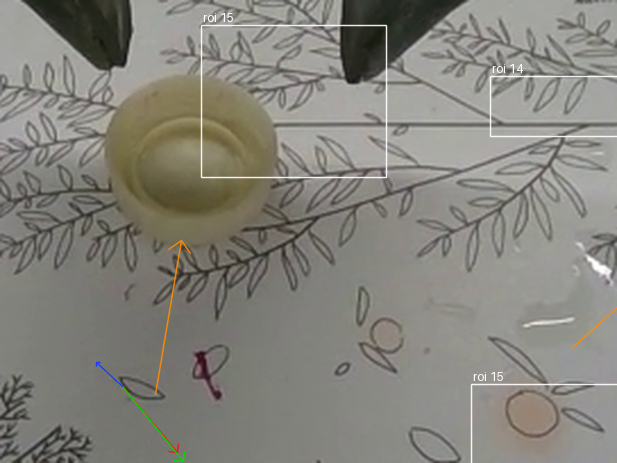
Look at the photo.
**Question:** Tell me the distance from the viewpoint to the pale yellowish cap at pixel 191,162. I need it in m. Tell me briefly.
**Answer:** 0.164 m, roughly.

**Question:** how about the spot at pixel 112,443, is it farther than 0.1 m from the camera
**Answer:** Yep

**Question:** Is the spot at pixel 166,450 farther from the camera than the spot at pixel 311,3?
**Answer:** Nope

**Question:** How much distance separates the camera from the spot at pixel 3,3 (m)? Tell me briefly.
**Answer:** Looks like 0.179 m.

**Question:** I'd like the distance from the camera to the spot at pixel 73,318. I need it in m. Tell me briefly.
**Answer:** It's 0.151 m away.

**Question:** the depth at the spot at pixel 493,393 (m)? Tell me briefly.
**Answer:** About 0.154 m.

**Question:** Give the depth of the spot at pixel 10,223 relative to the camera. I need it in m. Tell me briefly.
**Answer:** The depth is 0.157 m.

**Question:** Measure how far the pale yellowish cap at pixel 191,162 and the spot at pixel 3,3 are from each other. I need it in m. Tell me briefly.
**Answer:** Looks like 0.057 m.

